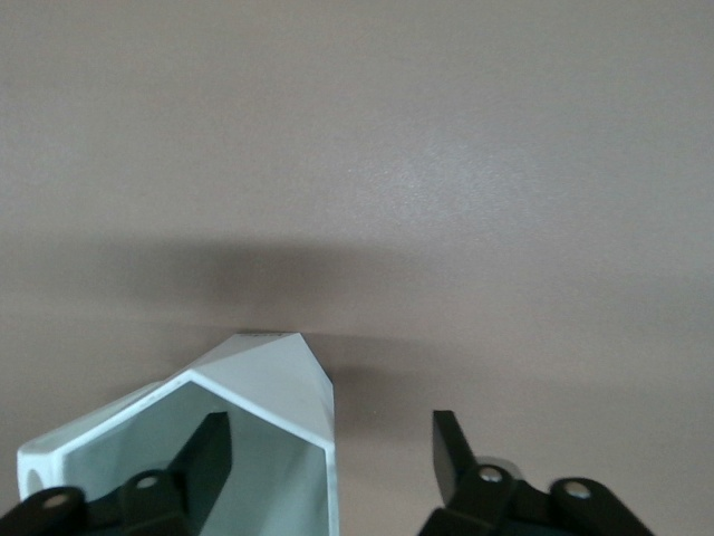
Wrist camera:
Need the farther of the surface at (80, 431) and the surface at (656, 486) from the camera.
The surface at (656, 486).
Depth estimate for the surface at (692, 422), please.
Approx. 220 millimetres.
100 millimetres: is the surface at (311, 206) farther than that from the camera?
Yep.
How far back from the lens is the surface at (150, 60)?
Approx. 202 millimetres.
i need the depth for the surface at (411, 210)
Approx. 210 millimetres.
